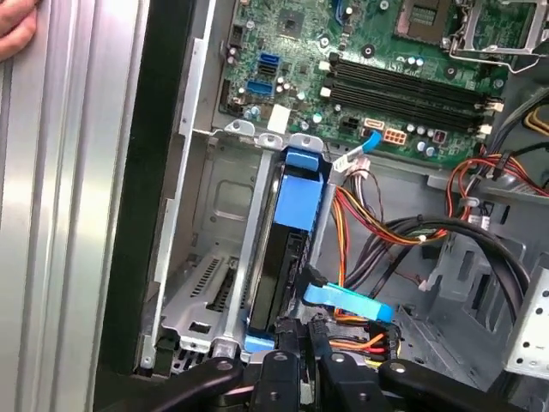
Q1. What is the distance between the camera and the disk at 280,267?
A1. 7.6 inches

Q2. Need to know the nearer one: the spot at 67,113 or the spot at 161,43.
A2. the spot at 161,43

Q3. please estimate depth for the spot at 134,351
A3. 7.1 inches

